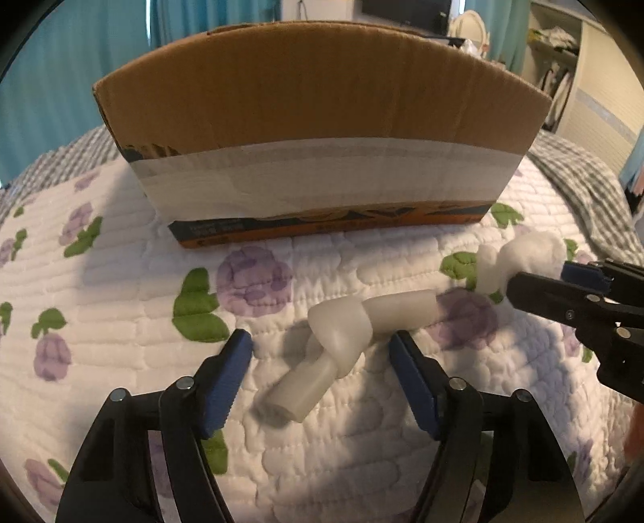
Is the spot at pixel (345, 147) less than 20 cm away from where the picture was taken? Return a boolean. true
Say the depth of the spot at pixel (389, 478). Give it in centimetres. 7.9 cm
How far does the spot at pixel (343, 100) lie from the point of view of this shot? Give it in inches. 2.8 in
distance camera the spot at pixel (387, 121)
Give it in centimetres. 8.1 cm
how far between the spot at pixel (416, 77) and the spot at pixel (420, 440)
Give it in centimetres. 15.0 cm
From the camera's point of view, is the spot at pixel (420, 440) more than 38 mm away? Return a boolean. true
